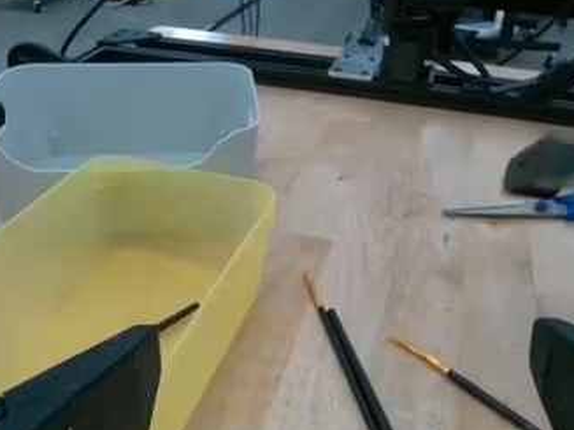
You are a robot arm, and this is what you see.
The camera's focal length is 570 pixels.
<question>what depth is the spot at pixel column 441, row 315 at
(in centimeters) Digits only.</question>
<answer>34.5</answer>
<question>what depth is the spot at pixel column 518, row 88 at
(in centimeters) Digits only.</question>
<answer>61.7</answer>
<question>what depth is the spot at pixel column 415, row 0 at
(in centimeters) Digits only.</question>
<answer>58.9</answer>
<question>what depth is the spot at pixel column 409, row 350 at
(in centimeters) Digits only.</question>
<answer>31.9</answer>
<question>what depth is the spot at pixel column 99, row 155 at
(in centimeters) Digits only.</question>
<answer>50.1</answer>
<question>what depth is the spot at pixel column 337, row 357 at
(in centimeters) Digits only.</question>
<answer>31.3</answer>
